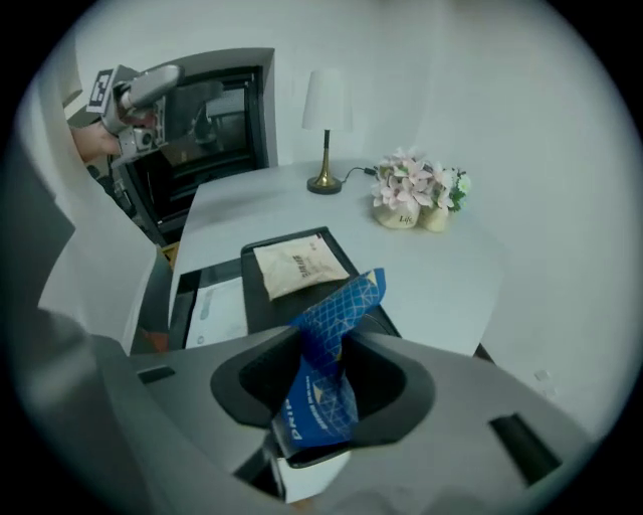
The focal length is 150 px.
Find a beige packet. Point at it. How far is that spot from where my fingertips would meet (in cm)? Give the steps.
Where the fingertips would meet: pixel (313, 326), depth ≈ 10.7 cm
Beige packet: pixel (296, 266), depth ≈ 18.0 cm
Forward = object depth − fingertip depth = 18.0 − 10.7 = 7.3 cm
Right of the fingertips ≈ -2.5 cm
Down from the fingertips ≈ -4.0 cm
Distance = √(forward² + right² + down²) = √(7.3² + (-2.5)² + (-4.0)²) = 8.7 cm
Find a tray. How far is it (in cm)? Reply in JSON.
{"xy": [259, 307], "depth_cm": 15.1}
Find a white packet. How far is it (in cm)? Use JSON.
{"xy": [218, 311], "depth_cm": 18.0}
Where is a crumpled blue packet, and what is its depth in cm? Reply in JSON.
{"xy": [338, 332], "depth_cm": 9.2}
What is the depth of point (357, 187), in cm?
55.7
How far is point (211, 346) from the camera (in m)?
0.065
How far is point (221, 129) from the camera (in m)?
0.979
